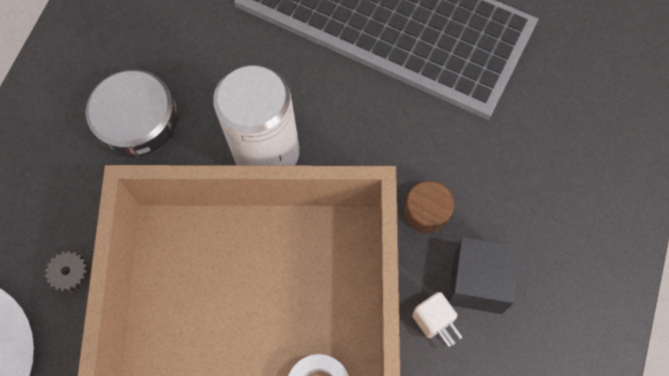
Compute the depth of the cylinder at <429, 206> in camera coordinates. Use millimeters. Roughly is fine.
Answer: Approximately 684 millimetres.
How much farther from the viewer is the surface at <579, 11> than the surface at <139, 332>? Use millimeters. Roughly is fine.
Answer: It's 117 millimetres deeper.
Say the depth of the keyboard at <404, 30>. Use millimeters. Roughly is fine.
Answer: Maybe 766 millimetres.
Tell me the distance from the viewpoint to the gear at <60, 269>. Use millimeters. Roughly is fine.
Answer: The camera is 689 millimetres from the gear at <60, 269>.
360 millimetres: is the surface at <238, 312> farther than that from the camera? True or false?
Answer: true
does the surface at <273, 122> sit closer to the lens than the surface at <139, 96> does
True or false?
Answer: true
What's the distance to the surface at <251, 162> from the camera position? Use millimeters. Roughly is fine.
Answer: The surface at <251, 162> sits about 678 millimetres away.
